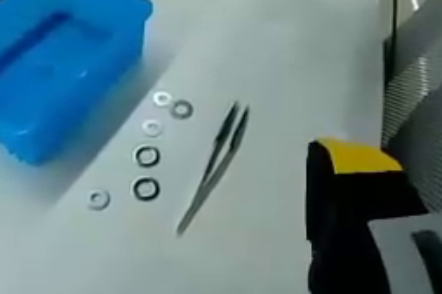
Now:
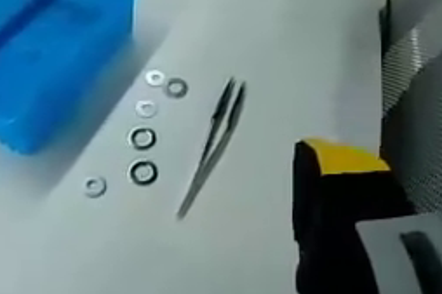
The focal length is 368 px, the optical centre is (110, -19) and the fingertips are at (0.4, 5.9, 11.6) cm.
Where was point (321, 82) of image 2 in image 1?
[324, 110]
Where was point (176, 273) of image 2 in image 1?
[174, 286]
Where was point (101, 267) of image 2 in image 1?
[101, 276]
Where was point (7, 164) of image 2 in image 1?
[15, 174]
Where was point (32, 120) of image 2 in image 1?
[41, 133]
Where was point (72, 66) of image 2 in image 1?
[82, 83]
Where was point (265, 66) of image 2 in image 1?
[271, 92]
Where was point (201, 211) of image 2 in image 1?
[201, 227]
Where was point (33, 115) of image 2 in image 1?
[43, 128]
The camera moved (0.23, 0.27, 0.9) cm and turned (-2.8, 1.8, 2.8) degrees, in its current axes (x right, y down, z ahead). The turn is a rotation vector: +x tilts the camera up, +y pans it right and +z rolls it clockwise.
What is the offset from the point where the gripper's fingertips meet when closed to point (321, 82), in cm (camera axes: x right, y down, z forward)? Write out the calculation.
Same point in image 1: (324, 110)
Lens distortion: too large to triangulate
Depth ≈ 26.3 cm
Right of the camera ≈ 17.6 cm
Down from the camera ≈ 8.4 cm
From the fingertips = (right, down, depth) − fingertips = (17.6, 8.4, 26.3) − (0.4, 5.9, 11.6) = (17.2, 2.5, 14.7) cm
Is that point where the fingertips would close? no
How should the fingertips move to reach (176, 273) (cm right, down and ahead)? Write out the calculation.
Same point in image 1: (174, 286)
Lens distortion: too large to triangulate
Depth ≈ 15.7 cm
Right of the camera ≈ 3.8 cm
Down from the camera ≈ 16.5 cm
From the fingertips = (right, down, depth) − fingertips = (3.8, 16.5, 15.7) − (0.4, 5.9, 11.6) = (3.4, 10.6, 4.1) cm
Is that point where the fingertips would close? no
